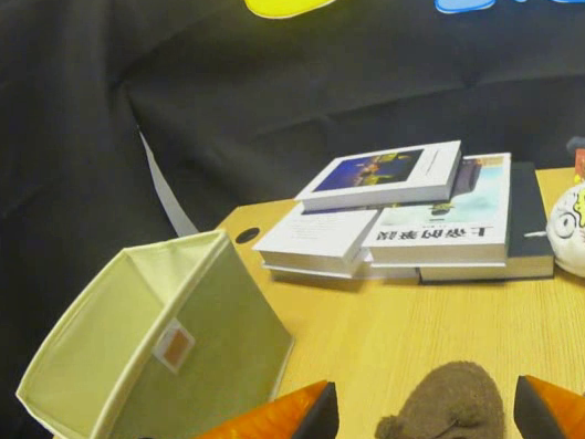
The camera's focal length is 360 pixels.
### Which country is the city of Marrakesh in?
Morocco

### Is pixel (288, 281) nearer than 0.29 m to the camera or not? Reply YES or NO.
NO.

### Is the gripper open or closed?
The gripper is open.

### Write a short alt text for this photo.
A pile of books and a pale green fabric bin sit on a wooden table in front of a black cloth.

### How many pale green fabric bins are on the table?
There is one pale green fabric bin.

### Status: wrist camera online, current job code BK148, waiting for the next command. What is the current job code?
BK148

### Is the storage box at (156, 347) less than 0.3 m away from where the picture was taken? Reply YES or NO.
YES.

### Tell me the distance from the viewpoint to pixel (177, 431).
0.230 m.

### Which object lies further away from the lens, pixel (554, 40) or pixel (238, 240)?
Pixel (238, 240).

